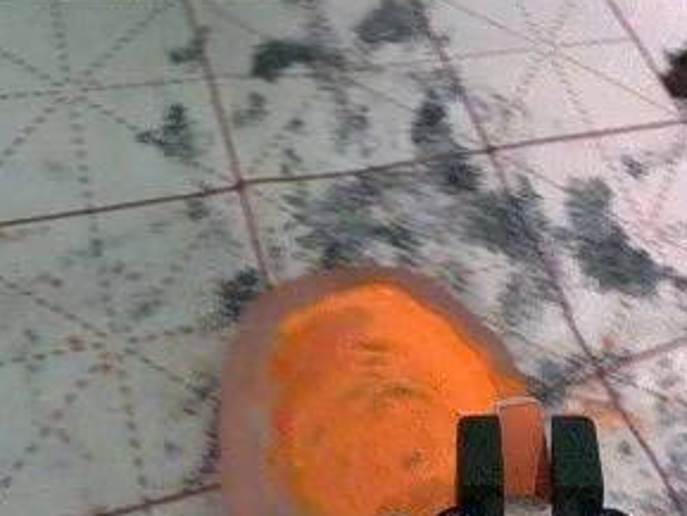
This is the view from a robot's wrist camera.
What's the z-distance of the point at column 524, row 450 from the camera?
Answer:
15.7 centimetres.
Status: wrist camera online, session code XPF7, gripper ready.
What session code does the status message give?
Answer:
The session code is XPF7.
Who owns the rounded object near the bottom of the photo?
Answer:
The photo doesn't show who owns it, so I can't tell.
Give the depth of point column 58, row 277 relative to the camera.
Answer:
30.8 centimetres.
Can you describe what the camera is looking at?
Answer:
A pale surface printed with a grid of solid lines and dashed diagonals is covered in dark smudges. A rounded object with a bright middle and a duller rim sits at the bottom of the view. Two dark gripper fingers are in the lower right, with a small flat-faced piece between them.
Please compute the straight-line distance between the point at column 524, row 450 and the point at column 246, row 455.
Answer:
12.8 centimetres.
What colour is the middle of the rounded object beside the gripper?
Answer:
Bright orange.
